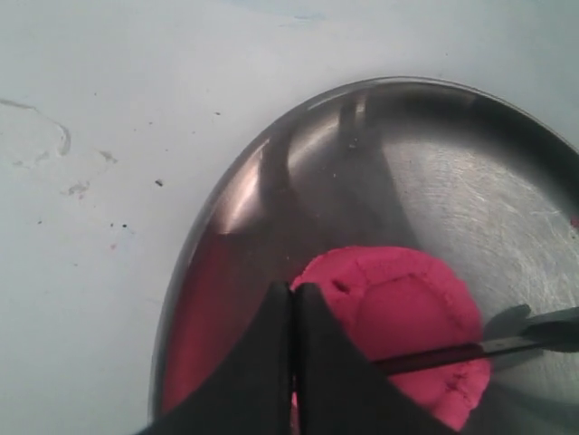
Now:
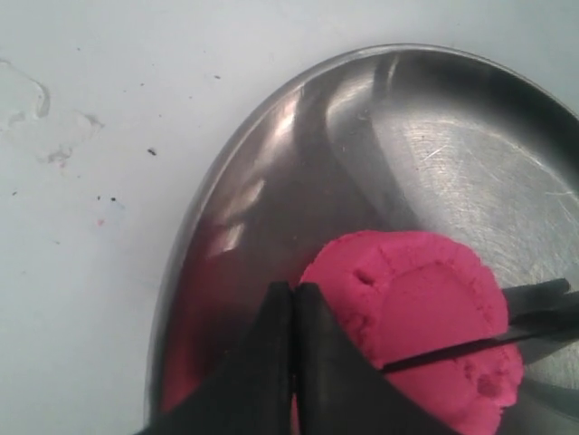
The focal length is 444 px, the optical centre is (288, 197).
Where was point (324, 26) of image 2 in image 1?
[317, 63]
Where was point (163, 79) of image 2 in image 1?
[169, 117]
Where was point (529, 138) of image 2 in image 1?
[516, 160]
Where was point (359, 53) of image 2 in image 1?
[347, 87]
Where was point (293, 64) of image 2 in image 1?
[288, 99]
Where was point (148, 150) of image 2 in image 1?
[156, 182]
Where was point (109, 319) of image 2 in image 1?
[120, 332]
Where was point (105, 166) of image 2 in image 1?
[117, 196]
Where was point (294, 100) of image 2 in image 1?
[287, 132]
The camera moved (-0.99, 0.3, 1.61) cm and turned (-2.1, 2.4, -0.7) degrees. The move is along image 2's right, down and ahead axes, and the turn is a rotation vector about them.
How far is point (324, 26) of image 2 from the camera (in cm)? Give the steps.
Same point in image 1: (317, 63)
Lens distortion: small
Corrected for the turn = (317, 63) rotated by (2.1, -2.4, 0.7) degrees = (300, 46)
Shift in x = 300 - 324 = -24 px
Pixels from centre = 300 - 288 = 12 px
Depth = (focal length * move right - pixels from centre * move ahead) / shift = (444 * (-0.99) - 12 * 1.61) / (-24) = (-439.56 - 19.32) / (-24) = -458.88 / (-24) = 19.1 cm
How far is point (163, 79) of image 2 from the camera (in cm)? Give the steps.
Same point in image 1: (169, 117)
Lens distortion: small
Corrected for the turn = (169, 117) rotated by (2.1, -2.4, 0.7) degrees = (149, 97)
Shift in y = 97 - 79 = 18 px
Pixels from centre = 97 - 197 = -100 px
Depth = (focal length * move down - pixels from centre * move ahead) / shift = (444 * 0.3 - (-100) * 1.61) / 18 = (133.2 - (-161)) / 18 = 294.2 / 18 = 16.3 cm
